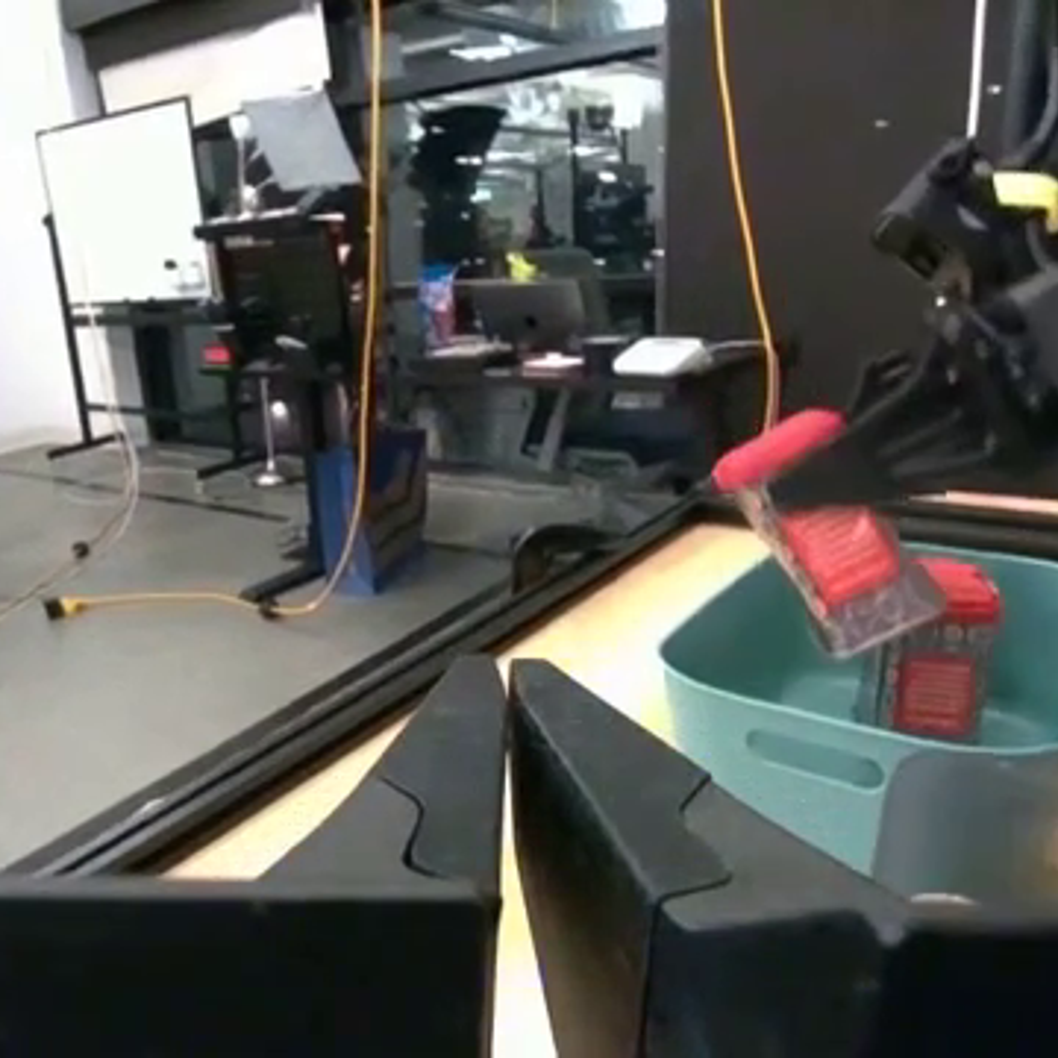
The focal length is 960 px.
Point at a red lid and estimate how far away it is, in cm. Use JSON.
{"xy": [809, 427], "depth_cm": 34.7}
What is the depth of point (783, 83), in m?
2.681
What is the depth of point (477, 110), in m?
3.763
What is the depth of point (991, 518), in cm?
73.8
